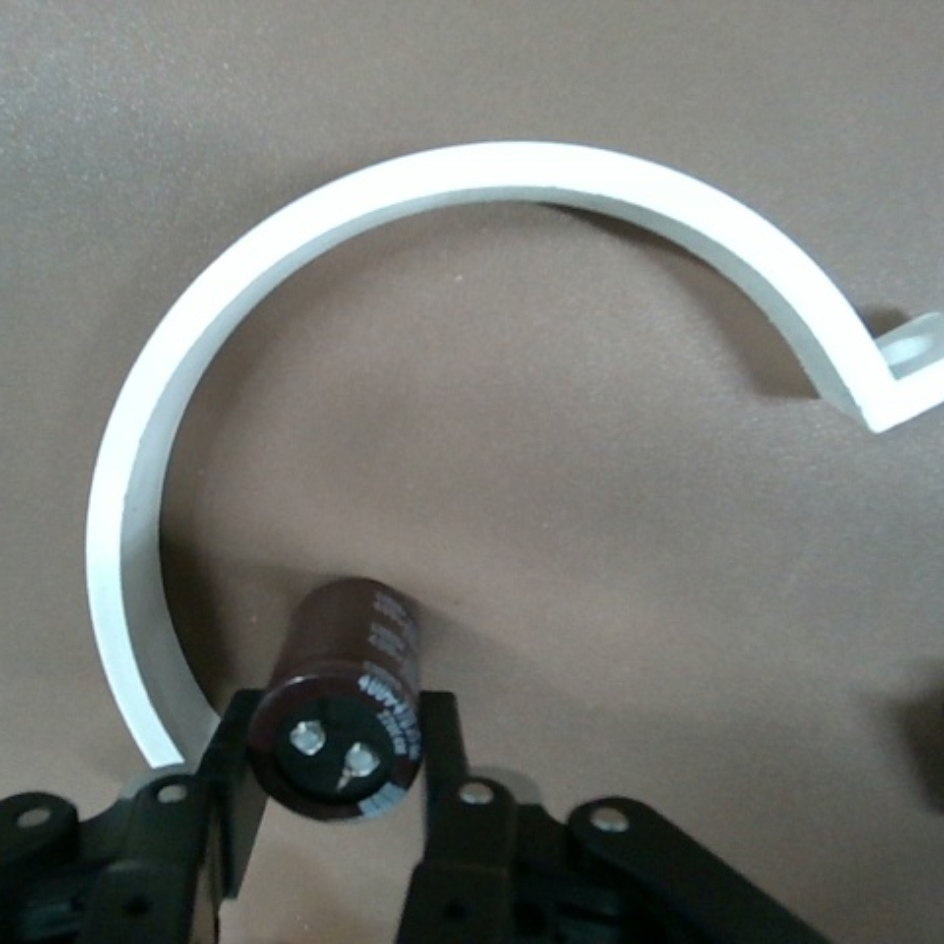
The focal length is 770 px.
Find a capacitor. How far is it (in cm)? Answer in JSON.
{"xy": [347, 695], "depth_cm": 12.9}
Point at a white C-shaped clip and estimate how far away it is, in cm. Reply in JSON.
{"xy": [170, 421], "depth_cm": 14.8}
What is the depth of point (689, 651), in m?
0.170
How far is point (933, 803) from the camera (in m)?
0.177
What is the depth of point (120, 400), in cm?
13.8
